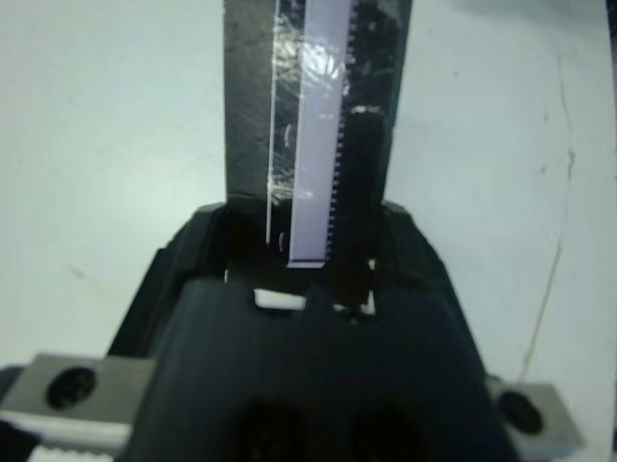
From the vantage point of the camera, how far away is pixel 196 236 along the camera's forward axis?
0.283 feet

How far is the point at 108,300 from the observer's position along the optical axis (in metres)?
0.170

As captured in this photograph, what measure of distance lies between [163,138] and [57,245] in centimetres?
9.6

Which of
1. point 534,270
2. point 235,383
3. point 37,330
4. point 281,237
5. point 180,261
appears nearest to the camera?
point 235,383

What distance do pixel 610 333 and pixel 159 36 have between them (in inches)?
15.70

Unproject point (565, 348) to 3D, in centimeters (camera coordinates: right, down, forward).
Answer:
(16.4, 7.5, 19.0)

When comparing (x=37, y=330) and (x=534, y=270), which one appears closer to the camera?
(x=37, y=330)

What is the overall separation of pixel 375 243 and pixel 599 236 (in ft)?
0.734

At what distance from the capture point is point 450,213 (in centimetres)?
21.4

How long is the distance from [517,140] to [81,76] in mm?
345

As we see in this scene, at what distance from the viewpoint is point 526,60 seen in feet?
0.896

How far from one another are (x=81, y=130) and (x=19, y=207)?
66 mm

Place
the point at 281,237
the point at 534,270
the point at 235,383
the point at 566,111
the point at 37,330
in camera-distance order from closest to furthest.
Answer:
1. the point at 235,383
2. the point at 281,237
3. the point at 37,330
4. the point at 534,270
5. the point at 566,111

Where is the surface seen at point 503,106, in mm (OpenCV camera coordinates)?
(163, -104, 252)

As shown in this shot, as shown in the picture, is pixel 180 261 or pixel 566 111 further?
pixel 566 111

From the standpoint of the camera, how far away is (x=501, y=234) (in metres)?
0.213

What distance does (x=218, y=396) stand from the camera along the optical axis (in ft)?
0.135

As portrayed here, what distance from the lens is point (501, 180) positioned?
0.228m

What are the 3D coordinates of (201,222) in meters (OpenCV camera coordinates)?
(-0.034, -0.003, 0.092)

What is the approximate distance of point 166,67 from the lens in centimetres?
22.9

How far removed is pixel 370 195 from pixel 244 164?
4.3cm

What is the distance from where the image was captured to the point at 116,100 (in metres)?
0.215
